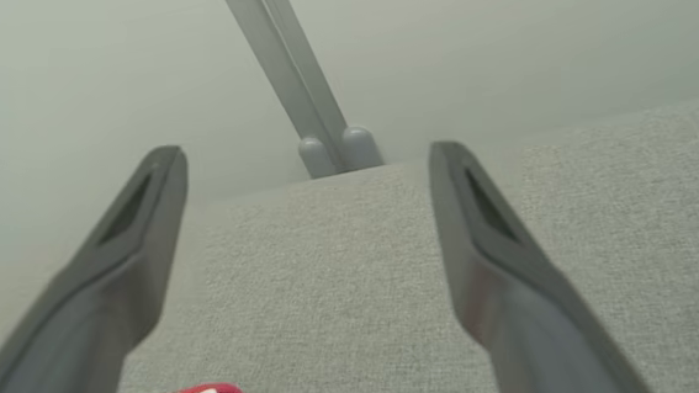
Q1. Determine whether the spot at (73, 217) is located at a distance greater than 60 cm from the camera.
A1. Yes.

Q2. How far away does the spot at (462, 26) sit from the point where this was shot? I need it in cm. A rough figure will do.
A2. 68 cm.

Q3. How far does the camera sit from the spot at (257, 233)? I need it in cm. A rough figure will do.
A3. 47 cm.

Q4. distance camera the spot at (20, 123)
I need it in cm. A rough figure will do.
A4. 93 cm.

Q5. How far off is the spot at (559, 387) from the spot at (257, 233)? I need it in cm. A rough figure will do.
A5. 41 cm.

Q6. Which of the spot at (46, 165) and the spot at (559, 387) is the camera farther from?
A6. The spot at (46, 165).

